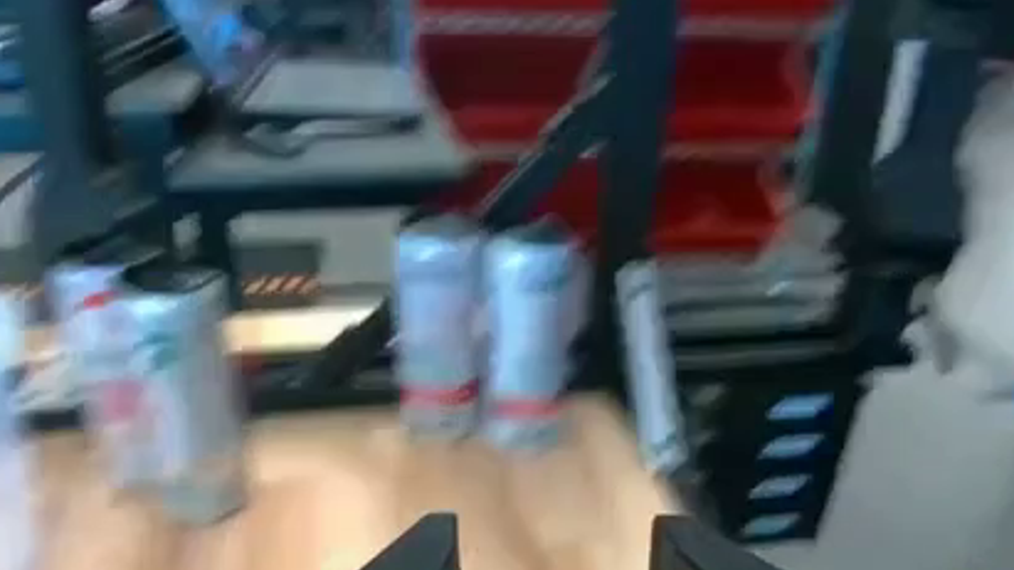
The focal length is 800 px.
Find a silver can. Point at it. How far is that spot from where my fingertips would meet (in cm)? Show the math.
Where the fingertips would meet: at (559, 546), depth ≈ 11.0 cm
Silver can: at (531, 255), depth ≈ 49.0 cm
Forward = object depth − fingertip depth = 49.0 − 11.0 = 38.0 cm
Right of the fingertips ≈ 1.8 cm
Down from the fingertips ≈ -11.2 cm
Total distance = √(forward² + right² + down²) = √(38.0² + 1.8² + (-11.2)²) = 39.7 cm
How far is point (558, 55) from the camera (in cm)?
215.3
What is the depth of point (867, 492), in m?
1.91
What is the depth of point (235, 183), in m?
0.94
